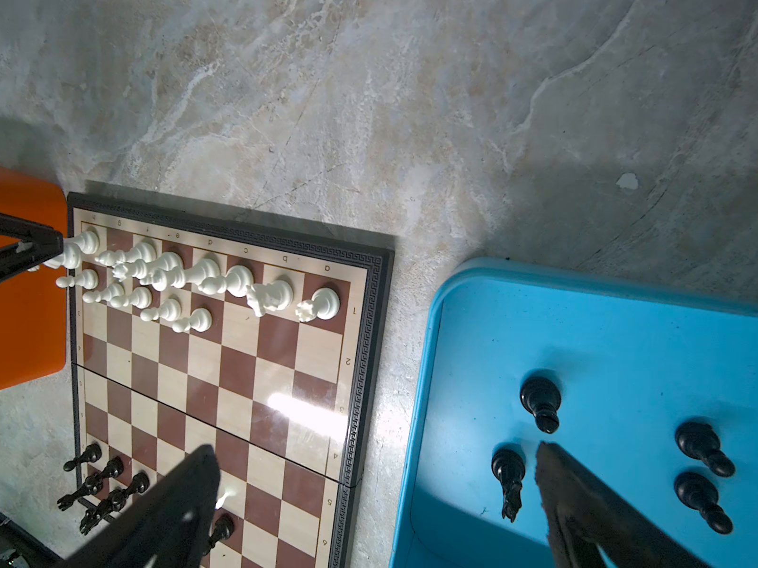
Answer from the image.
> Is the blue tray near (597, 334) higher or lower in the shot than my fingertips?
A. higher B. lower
A
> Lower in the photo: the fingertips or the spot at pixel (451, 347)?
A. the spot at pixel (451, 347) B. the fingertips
B
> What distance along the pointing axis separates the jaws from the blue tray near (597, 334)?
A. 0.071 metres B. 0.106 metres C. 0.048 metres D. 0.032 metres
A
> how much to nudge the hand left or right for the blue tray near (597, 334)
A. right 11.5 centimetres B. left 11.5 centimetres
A
